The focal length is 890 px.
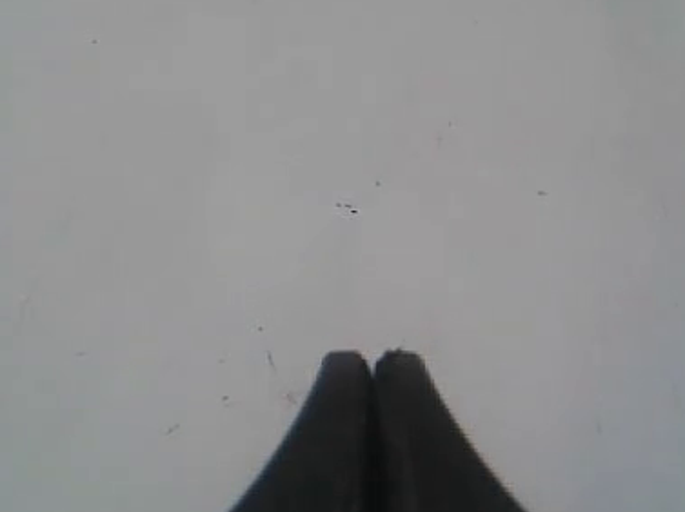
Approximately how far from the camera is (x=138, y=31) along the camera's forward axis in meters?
0.428

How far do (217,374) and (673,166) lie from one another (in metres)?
0.183

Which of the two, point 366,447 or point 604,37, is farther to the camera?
point 604,37

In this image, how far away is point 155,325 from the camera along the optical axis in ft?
1.011

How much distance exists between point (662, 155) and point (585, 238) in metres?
0.053

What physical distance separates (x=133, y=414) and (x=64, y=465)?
2.4 cm

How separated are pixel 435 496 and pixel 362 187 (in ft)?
0.859

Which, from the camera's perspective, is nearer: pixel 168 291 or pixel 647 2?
pixel 168 291

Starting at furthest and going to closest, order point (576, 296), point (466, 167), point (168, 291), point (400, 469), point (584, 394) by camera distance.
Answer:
1. point (466, 167)
2. point (168, 291)
3. point (576, 296)
4. point (584, 394)
5. point (400, 469)

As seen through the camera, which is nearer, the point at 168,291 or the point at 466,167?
the point at 168,291

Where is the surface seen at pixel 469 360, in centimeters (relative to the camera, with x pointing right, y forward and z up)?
(4.0, 28.5, -3.3)

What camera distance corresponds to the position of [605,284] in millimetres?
298

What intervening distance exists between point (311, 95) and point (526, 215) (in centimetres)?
11.3

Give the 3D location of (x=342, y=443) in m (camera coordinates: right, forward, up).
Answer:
(0.000, 0.093, -0.019)

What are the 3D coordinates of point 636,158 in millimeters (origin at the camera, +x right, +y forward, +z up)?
(111, 335, 37)

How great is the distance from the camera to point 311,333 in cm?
29.9

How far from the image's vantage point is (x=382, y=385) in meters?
0.108

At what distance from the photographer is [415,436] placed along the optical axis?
9.4 cm

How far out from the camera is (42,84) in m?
0.407

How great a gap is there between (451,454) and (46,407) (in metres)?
0.228

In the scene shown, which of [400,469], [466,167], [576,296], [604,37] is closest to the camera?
[400,469]

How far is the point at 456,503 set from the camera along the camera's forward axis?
8.2 centimetres

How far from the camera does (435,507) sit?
8.2 cm
